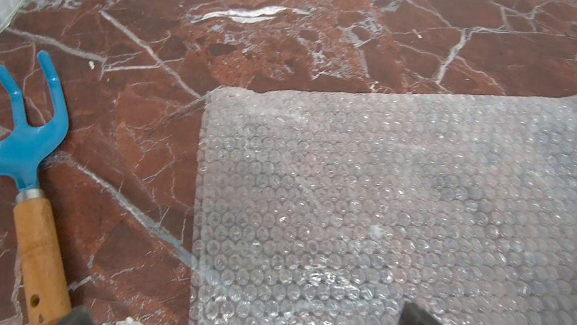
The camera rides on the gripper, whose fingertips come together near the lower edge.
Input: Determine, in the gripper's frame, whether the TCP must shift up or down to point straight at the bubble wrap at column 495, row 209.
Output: down
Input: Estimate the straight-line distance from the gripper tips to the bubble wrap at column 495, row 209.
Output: about 252 mm
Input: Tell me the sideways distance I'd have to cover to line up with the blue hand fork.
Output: left by 177 mm
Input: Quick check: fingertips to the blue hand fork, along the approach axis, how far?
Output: about 142 mm
